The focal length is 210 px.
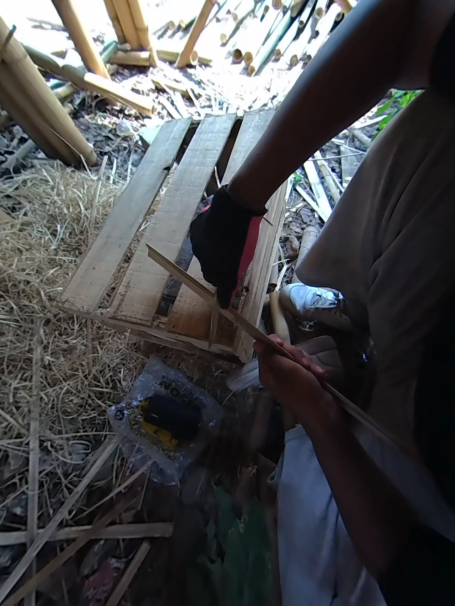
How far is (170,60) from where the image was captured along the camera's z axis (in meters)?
1.439

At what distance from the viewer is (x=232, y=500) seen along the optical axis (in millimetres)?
509

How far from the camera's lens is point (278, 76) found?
134.2 centimetres

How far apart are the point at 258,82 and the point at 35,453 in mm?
2129

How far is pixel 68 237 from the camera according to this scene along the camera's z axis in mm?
785

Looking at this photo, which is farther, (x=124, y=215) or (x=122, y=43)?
(x=122, y=43)

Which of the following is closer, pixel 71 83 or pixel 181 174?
pixel 181 174

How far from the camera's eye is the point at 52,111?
2.830 feet

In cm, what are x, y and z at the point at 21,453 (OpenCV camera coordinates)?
(-59.9, 43.8, 60.0)

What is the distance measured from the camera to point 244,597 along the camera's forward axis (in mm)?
384

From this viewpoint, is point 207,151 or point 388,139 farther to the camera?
point 207,151

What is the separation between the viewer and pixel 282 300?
0.619m

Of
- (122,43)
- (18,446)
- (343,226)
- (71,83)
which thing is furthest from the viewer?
(122,43)

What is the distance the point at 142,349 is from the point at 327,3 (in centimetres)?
248.2

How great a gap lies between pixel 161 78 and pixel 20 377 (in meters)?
1.837

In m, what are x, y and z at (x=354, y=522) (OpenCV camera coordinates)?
(0.164, 0.284, 0.267)

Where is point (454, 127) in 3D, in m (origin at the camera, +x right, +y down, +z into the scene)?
(0.205, -0.158, 0.186)

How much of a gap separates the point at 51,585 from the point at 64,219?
107.4 centimetres

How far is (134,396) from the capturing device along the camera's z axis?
0.629 m

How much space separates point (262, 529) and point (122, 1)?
8.007 ft

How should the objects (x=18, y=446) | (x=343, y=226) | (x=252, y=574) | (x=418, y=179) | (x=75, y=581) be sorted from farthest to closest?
(x=18, y=446) > (x=75, y=581) > (x=252, y=574) > (x=343, y=226) > (x=418, y=179)

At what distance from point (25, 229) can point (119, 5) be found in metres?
1.517

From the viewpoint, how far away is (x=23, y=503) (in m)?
0.555
